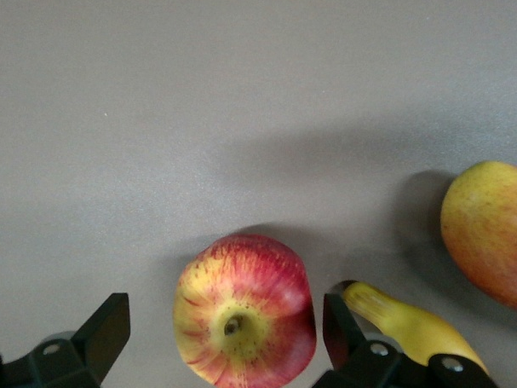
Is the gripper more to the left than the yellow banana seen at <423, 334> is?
Yep.

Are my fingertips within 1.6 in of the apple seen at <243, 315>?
Yep.

